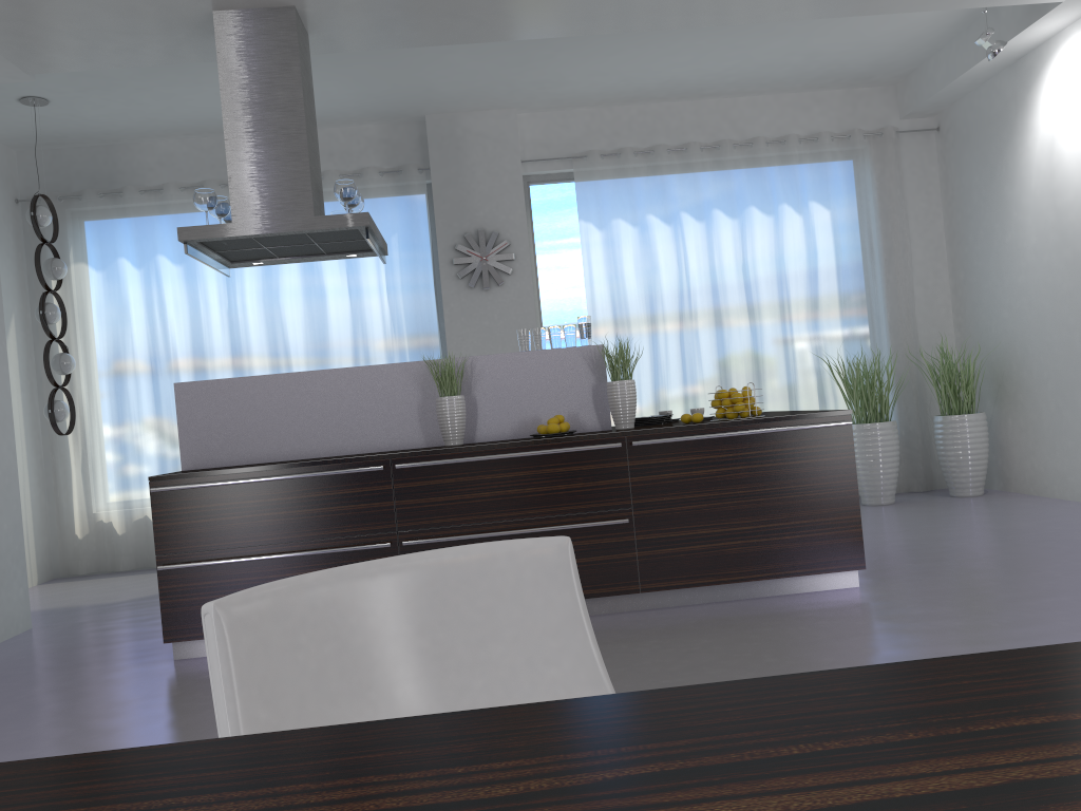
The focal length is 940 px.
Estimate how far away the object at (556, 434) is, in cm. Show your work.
Edge pixels: (534, 433), (575, 433)
Actual span: about 20.5 cm
Apparent span = 575 - 534 = 41 px
Distance = focal length * actual span / apparent span = 940 * 20.5 / 41 = 470.0 cm
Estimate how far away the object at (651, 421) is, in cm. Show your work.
Edge pixels: (634, 421), (672, 420)
Actual span: about 20.5 cm
Apparent span = sqrt((672 - 634)^2 + (421 - 420)^2) = 38 px
Distance = focal length * actual span / apparent span = 940 * 20.5 / 38 = 507.1 cm
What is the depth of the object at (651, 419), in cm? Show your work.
Edge pixels: (635, 420), (672, 419)
Actual span: about 20.5 cm
Apparent span = sqrt((672 - 635)^2 + (420 - 419)^2) = 37 px
Distance = focal length * actual span / apparent span = 940 * 20.5 / 37 = 520.8 cm
